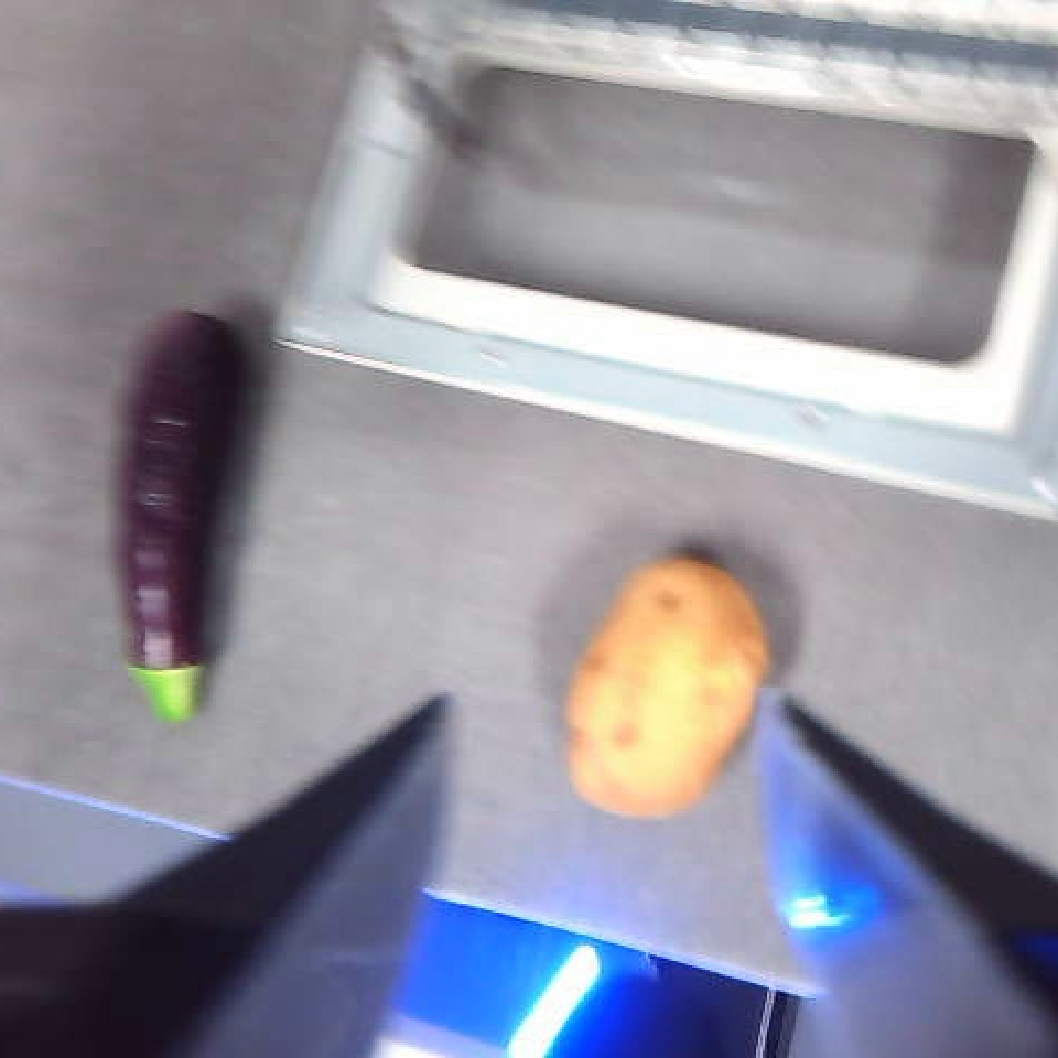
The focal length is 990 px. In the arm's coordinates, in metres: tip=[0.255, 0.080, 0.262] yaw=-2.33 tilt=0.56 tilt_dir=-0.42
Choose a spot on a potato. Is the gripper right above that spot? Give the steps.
Potato: at (675, 662)
Going straight down, the gripper lands at: (747, 696)
Gap right in the image: about -0.022 m
Gap up in the image: about 0.012 m
Image right, in the arm's axes = (cos(yaw), sin(yaw)) = (cos(-2.33), sin(-2.33)) = (-0.688, -0.725)
Image up, in the arm's axes = (-sin(yaw), cos(yaw)) = (0.725, -0.688)
Move = gap right * image right + gap up * image up = -0.022 * (-0.688, -0.725) + 0.012 * (0.725, -0.688) = (0.024, 0.008) m
Target = tip + move = (0.255, 0.080) + (0.024, 0.008) = (0.279, 0.088) m
Length of the move = sqrt(0.024^2 + 0.008^2) = 0.025 m
Lined up (within 0.02 m)? 0.025 >= 0.02, so no
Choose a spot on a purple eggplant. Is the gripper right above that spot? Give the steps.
Purple eggplant: at (186, 397)
Going straight down, the gripper lands at: (747, 696)
Gap right in the image: about -0.222 m
Gap up in the image: about 0.115 m
Image right, in the arm's axes = (cos(yaw), sin(yaw)) = (cos(-2.33), sin(-2.33)) = (-0.688, -0.725)
Image up, in the arm's axes = (-sin(yaw), cos(yaw)) = (0.725, -0.688)
Move = gap right * image right + gap up * image up = -0.222 * (-0.688, -0.725) + 0.115 * (0.725, -0.688) = (0.236, 0.082) m
Target = tip + move = (0.255, 0.080) + (0.236, 0.082) = (0.491, 0.162) m
Length of the move = sqrt(0.236^2 + 0.082^2) = 0.250 m
Lined up (within 0.02 m)? 0.250 >= 0.02, so no
